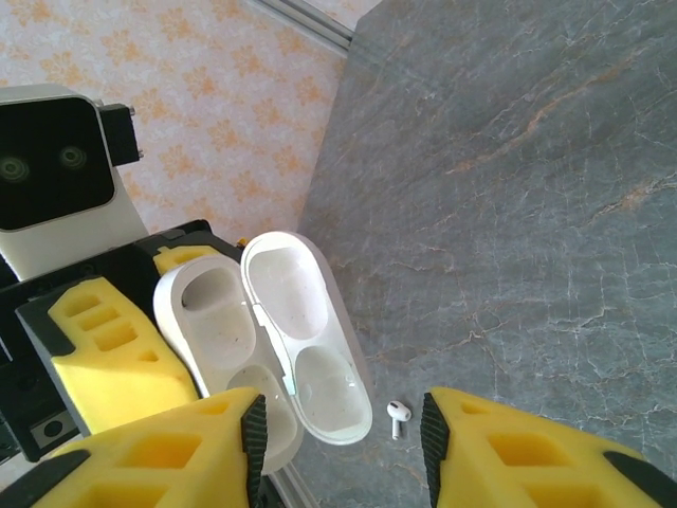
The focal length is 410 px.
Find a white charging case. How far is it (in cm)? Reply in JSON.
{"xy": [261, 322], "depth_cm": 11.2}
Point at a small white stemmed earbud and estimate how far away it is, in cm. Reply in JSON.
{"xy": [400, 413], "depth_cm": 37.4}
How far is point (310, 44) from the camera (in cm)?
78.8
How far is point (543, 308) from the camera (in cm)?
29.0
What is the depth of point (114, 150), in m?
0.16
